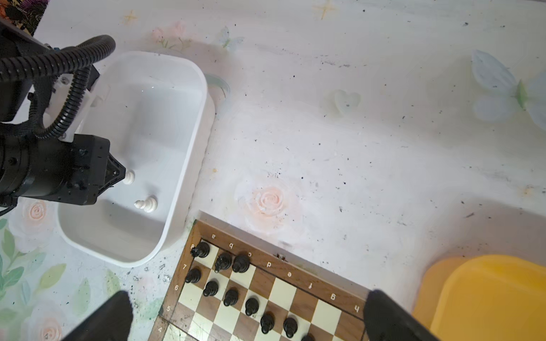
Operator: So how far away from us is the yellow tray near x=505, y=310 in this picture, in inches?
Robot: ~11 inches
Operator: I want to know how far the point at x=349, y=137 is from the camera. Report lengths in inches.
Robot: ~13 inches
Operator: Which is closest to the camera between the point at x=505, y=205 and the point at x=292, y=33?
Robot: the point at x=505, y=205
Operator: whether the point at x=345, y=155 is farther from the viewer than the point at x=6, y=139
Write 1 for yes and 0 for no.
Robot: 1
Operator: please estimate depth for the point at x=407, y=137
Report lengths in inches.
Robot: ~12 inches
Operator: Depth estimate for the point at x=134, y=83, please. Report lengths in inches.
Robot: ~13 inches
